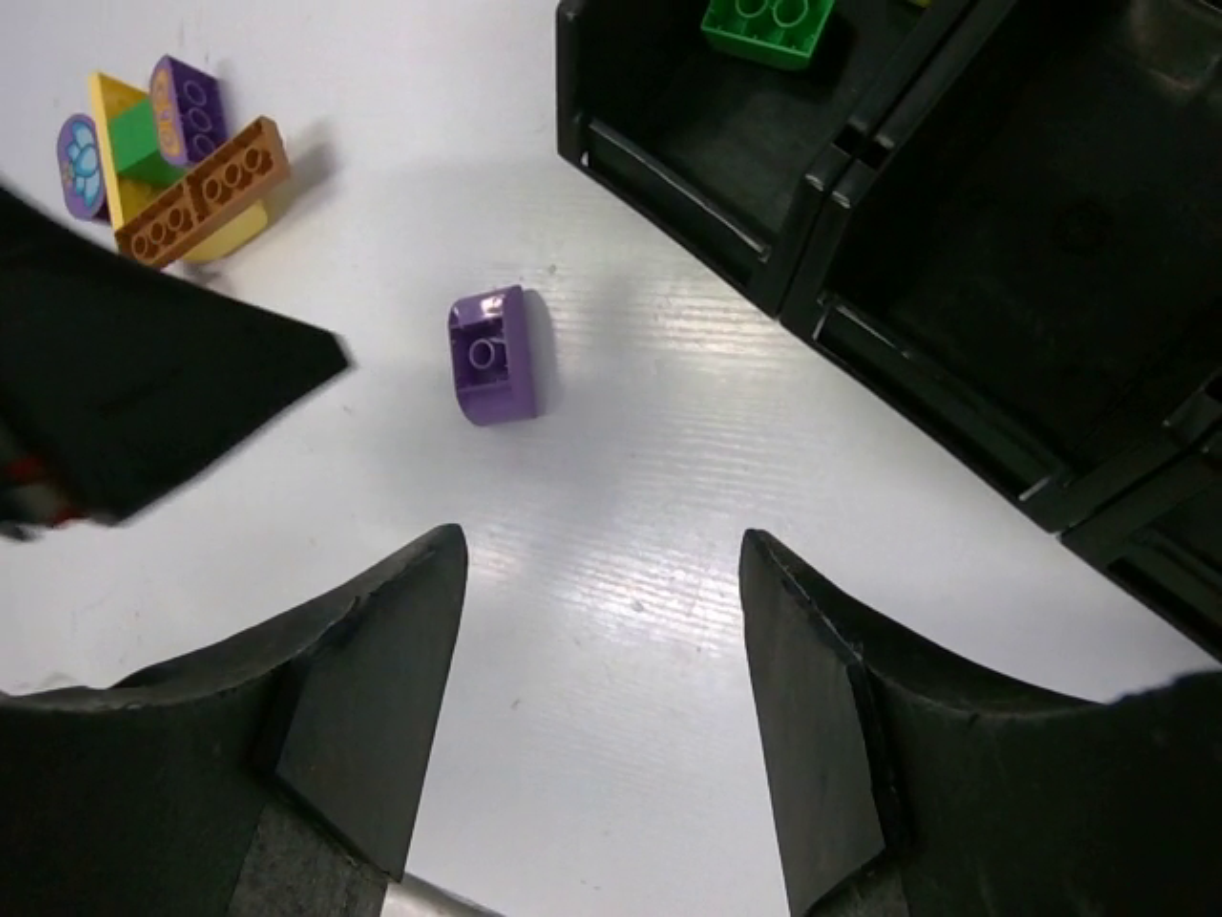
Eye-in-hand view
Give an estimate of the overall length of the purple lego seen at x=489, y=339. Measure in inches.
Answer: Approx. 2.4 inches
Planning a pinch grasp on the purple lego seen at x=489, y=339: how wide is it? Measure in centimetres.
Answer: Approx. 3.5 centimetres
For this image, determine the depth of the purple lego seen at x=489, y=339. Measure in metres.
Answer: Approx. 0.347 metres
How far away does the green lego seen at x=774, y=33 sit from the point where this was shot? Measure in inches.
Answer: Approx. 11.4 inches
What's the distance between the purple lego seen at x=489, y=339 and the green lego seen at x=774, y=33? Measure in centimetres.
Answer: Approx. 17.4 centimetres
